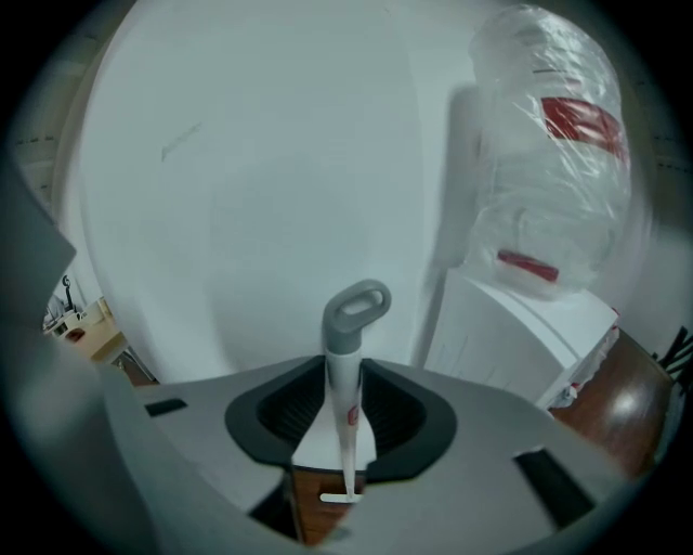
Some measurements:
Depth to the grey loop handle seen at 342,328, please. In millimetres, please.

83mm.

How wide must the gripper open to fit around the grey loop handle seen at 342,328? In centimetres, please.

2.4cm.

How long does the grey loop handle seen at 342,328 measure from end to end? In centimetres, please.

4.7cm.

